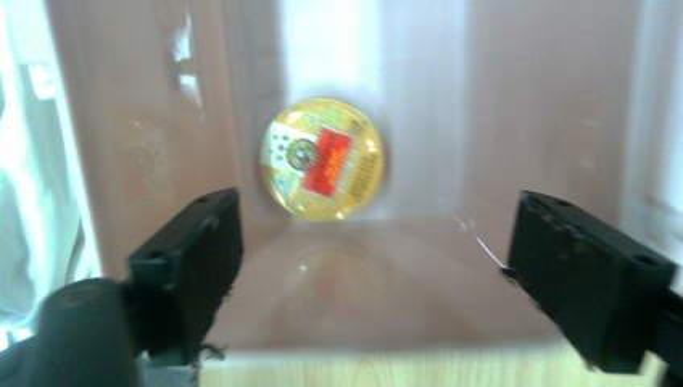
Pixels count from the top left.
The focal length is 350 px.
Input: Checking: how far is the tin at 322,160 from my camera right now in centimetres? Format: JSON
Output: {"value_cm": 20.5}
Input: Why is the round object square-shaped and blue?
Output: It isn't; the object is round and mostly yellow, with a red patch.
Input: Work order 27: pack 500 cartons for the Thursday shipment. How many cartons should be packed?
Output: 500 cartons
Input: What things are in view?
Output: A round yellow tin with a red label sits in a pale, shiny bin, with two black gripper fingers in front and some light fabric at the left.
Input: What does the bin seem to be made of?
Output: Smooth, shiny plastic
